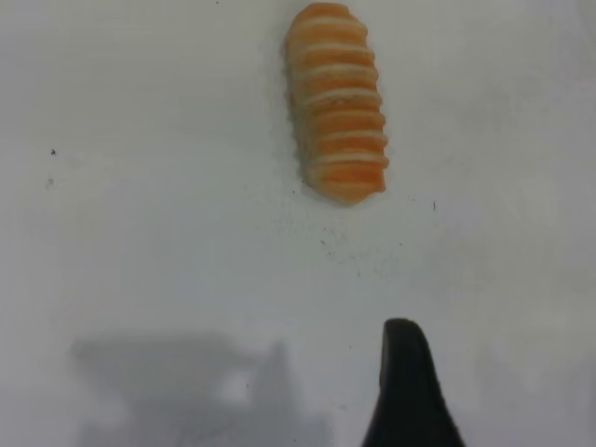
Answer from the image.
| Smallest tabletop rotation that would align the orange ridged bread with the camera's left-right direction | 83 deg |
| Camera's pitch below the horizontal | 73 deg |
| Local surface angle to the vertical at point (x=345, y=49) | 80 deg |
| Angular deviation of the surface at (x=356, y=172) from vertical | 73 deg |
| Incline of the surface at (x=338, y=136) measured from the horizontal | 13 deg |
